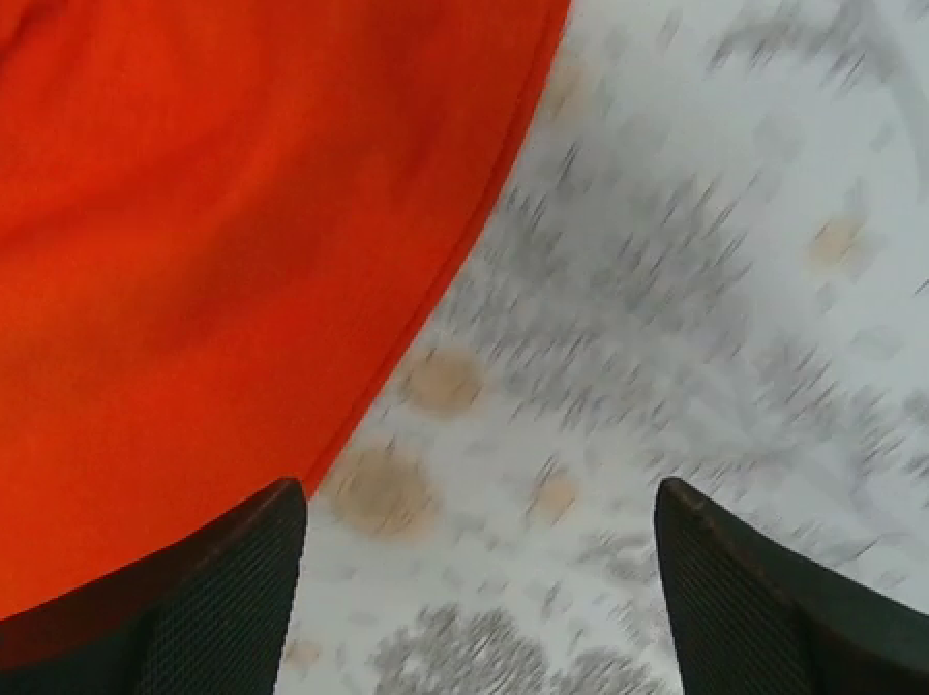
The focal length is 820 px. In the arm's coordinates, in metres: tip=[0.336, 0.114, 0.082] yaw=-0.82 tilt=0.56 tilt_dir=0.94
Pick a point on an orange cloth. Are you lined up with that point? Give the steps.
Orange cloth: pixel (168, 143)
Going straight down, the gripper lands at: (512, 372)
Gap right in the picture ≈ -0.087 m
Gap up in the picture ≈ 0.059 m
Picture right, in the arm's axes = (cos(yaw), sin(yaw)) = (cos(-0.82), sin(-0.82)) = (0.682, -0.731)
Picture up, in the arm's axes = (-sin(yaw), cos(yaw)) = (0.731, 0.682)
Move = gap right * picture right + gap up * picture up = -0.087 * (0.682, -0.731) + 0.059 * (0.731, 0.682) = (-0.016, 0.104) m
Goal = tip + move = (0.336, 0.114) + (-0.016, 0.104) = (0.320, 0.218) m
Distance to move = sqrt((-0.016)^2 + 0.104^2) = 0.105 m
Lined up (within 0.02 m)? 0.105 >= 0.02, so no
